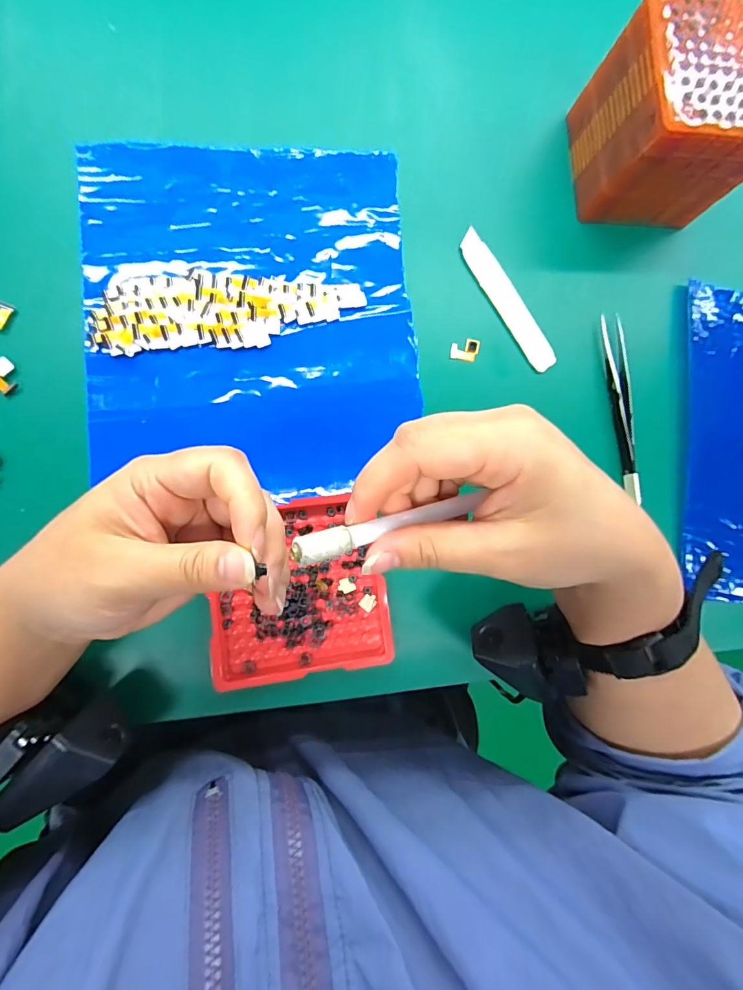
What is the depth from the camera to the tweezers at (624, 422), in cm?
29.9
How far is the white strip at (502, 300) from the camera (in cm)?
29.7
